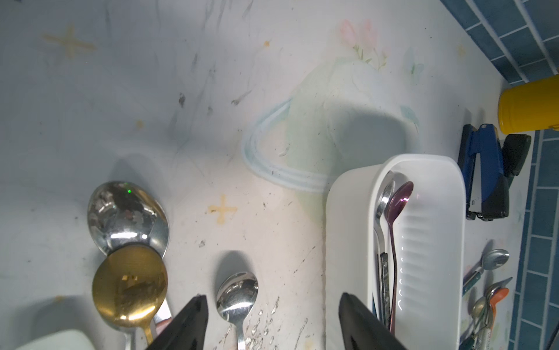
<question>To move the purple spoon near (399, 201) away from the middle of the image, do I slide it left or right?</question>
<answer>Right</answer>
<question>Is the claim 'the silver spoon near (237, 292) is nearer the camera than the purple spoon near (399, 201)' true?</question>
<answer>Yes</answer>
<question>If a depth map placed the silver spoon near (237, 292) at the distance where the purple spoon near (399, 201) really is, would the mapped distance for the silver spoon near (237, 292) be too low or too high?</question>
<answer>Too high</answer>
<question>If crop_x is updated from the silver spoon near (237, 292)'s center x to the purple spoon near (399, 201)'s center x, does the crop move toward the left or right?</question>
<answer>Right</answer>
